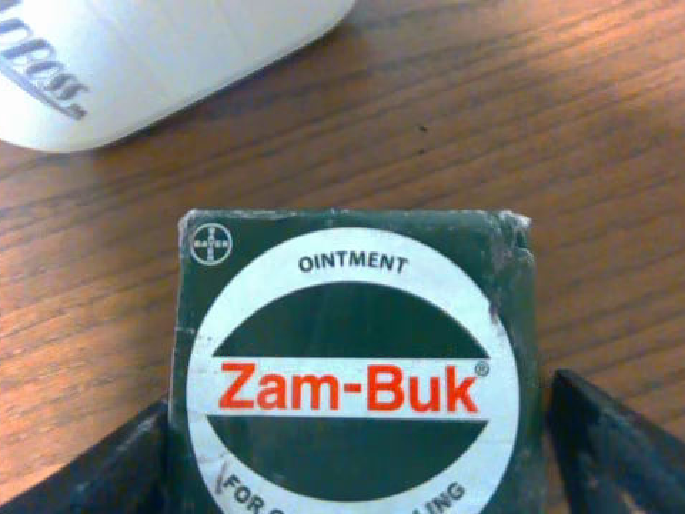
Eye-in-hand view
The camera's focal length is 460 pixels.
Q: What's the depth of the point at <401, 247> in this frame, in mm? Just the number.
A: 80
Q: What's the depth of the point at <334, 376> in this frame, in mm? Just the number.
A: 78
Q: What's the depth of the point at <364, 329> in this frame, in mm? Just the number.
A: 79
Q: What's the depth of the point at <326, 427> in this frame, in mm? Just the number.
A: 77
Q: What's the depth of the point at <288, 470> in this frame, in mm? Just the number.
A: 76
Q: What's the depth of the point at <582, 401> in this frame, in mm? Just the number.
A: 78
